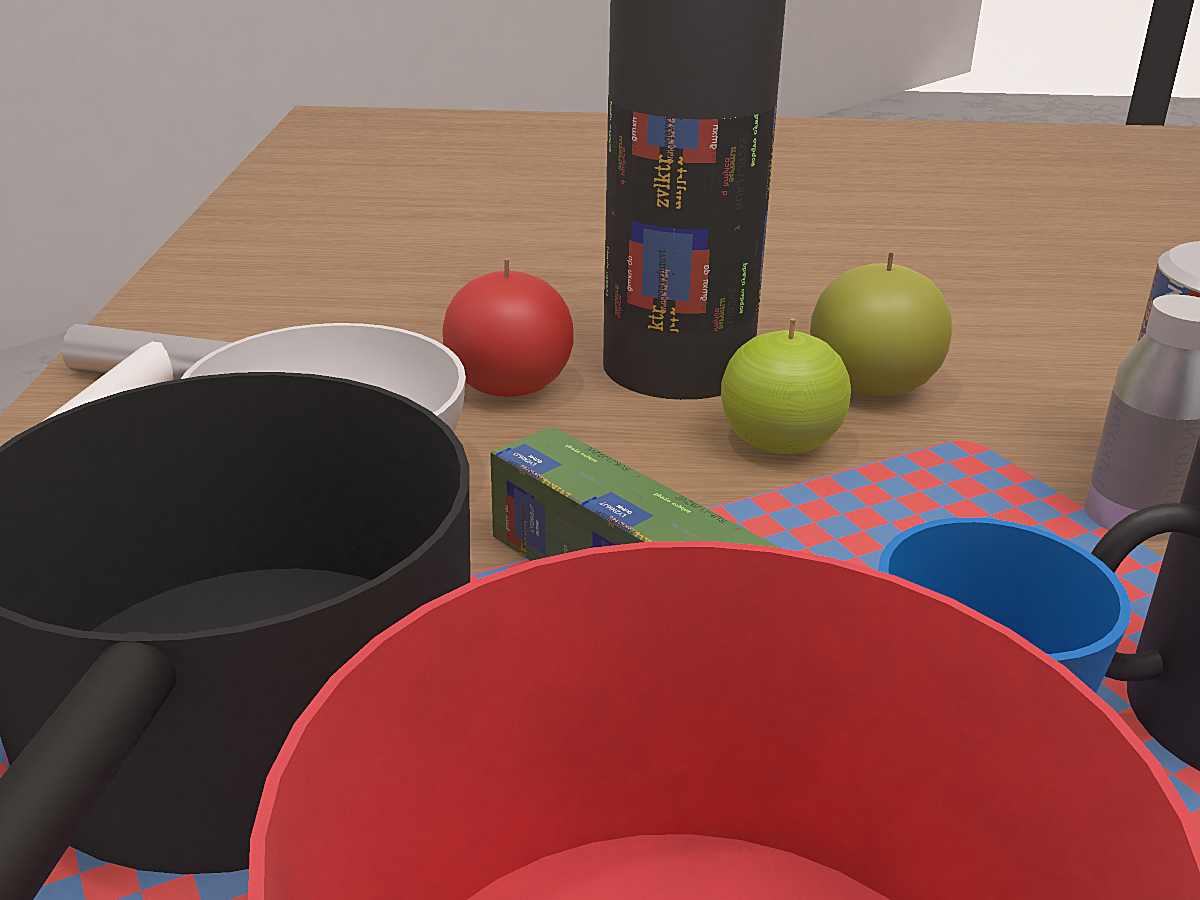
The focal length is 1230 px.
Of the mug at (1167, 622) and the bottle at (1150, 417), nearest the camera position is the mug.
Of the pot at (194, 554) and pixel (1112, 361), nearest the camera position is the pot at (194, 554).
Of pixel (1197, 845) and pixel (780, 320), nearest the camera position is pixel (1197, 845).
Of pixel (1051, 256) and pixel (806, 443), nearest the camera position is pixel (806, 443).
